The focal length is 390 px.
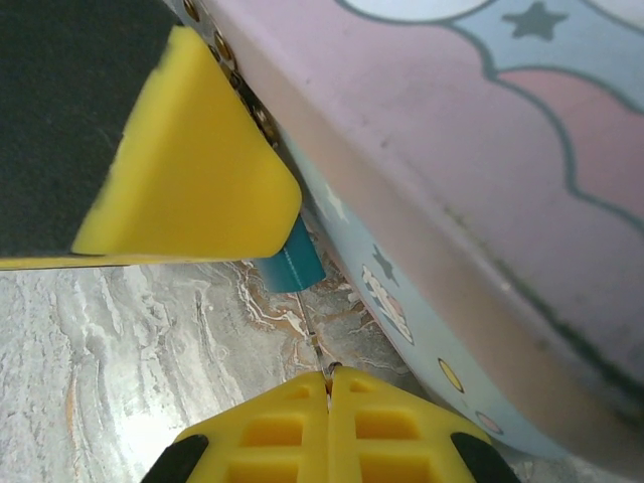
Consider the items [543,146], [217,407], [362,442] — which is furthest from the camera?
[217,407]

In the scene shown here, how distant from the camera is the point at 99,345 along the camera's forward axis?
146 mm

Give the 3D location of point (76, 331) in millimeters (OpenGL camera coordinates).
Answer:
(-95, -35, -150)

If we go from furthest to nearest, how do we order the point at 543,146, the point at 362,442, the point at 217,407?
the point at 217,407
the point at 362,442
the point at 543,146

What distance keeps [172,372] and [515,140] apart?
0.133 metres

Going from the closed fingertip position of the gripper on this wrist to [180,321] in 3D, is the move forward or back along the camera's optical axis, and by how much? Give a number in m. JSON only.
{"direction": "forward", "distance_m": 0.049}

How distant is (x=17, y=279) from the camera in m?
0.166

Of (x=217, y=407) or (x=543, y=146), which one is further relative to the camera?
(x=217, y=407)

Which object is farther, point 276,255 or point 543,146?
point 276,255

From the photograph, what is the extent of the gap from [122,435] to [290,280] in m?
0.098

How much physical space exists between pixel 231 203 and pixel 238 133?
11 millimetres

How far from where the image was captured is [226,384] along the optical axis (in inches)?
5.11

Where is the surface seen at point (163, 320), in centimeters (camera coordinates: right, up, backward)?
(-5.9, -2.9, -14.4)

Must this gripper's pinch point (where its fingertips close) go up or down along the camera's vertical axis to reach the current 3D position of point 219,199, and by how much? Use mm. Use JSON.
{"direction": "up", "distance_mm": 42}

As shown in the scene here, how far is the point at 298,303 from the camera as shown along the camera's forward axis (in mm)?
135

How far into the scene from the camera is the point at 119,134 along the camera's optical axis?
0.048 meters

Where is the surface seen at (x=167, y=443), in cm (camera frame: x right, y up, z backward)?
(-5.1, -6.6, -12.7)

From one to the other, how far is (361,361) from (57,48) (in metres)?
0.108

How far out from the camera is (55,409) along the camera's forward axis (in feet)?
0.460

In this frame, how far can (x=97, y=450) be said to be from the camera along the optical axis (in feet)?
0.430

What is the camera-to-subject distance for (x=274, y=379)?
12.7cm

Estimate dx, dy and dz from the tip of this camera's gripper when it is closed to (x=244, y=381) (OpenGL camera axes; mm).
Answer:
(-27, -11, -36)

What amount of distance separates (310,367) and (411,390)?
3.2 centimetres

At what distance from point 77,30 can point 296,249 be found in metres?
0.049

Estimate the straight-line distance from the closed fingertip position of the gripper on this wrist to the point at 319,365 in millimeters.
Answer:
33

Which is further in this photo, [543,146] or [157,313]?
[157,313]

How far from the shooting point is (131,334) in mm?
145
